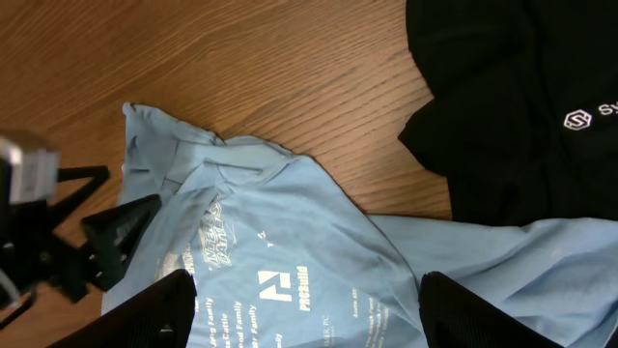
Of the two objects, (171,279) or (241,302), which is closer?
(171,279)

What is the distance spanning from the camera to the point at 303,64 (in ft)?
1.119

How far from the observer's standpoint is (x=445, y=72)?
29.0 centimetres

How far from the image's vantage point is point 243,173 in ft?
1.205

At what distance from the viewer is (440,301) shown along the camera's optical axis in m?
0.081

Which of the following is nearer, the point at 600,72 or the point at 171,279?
the point at 171,279

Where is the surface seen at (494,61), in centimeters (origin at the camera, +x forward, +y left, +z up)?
(26.3, -16.0, 9.4)

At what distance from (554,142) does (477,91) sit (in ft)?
0.275

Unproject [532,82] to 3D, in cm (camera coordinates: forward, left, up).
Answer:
(26.3, -19.2, 7.6)

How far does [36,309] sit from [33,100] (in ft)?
1.092

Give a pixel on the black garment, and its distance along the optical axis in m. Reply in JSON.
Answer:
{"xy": [522, 106], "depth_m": 0.257}

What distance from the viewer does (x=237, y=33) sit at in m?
0.356

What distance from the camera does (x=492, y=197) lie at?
29.5 centimetres

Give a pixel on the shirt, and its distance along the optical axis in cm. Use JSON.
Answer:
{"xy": [309, 260], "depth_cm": 36.8}

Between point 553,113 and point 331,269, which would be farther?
point 331,269

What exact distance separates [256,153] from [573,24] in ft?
1.029

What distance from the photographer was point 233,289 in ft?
1.314

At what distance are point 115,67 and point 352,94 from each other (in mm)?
311

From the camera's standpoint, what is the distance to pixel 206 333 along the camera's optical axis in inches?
16.54
